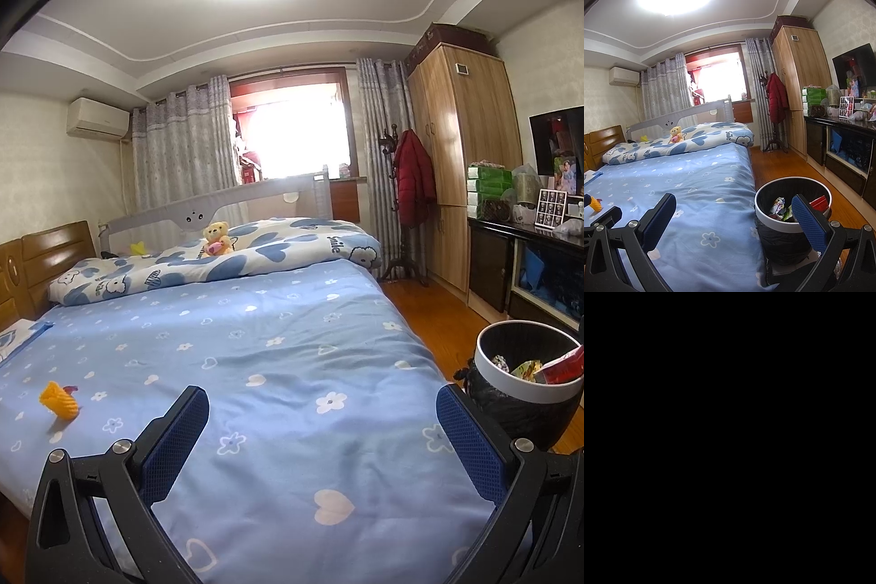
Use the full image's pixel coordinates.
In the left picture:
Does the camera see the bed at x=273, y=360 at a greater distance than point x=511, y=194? nope
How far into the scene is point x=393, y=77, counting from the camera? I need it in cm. about 178.4 cm
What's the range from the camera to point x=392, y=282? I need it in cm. about 225.7 cm
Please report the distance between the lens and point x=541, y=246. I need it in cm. about 85.2 cm
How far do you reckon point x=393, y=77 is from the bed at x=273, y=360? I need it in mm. about 2587 mm
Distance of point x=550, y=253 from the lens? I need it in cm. about 79.7 cm
